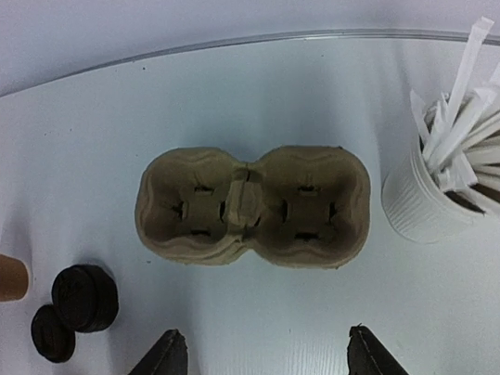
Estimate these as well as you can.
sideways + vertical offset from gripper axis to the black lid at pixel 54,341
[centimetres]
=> The gripper should go 30.1 centimetres left and 26.2 centimetres down.
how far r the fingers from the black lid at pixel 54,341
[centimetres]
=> Something like 42.7 centimetres.
